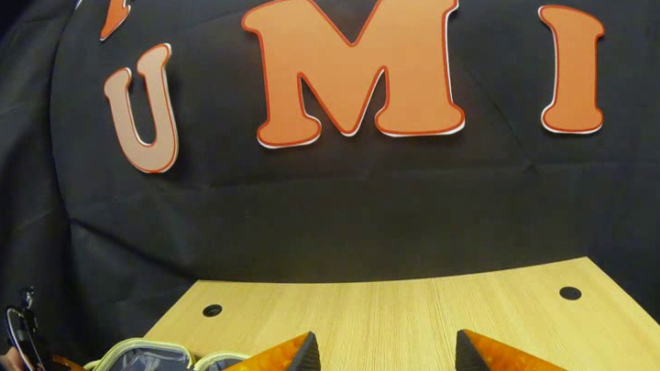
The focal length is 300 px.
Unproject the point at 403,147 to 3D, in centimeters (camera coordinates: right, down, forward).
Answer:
(12.5, -7.7, 49.2)

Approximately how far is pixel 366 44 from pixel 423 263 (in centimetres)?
50.7

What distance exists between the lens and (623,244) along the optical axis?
462 millimetres

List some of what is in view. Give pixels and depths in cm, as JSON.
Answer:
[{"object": "bench", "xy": [413, 348], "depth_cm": 42.8}]

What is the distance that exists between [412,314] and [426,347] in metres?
0.100

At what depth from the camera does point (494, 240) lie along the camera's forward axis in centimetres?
54.0

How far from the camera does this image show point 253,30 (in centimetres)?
44.8

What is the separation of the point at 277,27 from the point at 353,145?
0.920 feet

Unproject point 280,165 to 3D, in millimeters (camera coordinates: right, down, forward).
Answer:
(-92, -43, 546)

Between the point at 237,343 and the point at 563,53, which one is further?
the point at 237,343

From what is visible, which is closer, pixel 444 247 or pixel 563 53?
pixel 563 53

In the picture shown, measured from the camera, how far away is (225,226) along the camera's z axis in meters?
0.637

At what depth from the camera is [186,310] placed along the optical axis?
640mm

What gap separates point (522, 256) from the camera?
1.788ft

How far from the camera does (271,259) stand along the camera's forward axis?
658 millimetres

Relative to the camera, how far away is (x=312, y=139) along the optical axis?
514 mm

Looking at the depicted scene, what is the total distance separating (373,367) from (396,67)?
22.34 inches

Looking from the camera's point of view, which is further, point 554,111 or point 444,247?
point 444,247
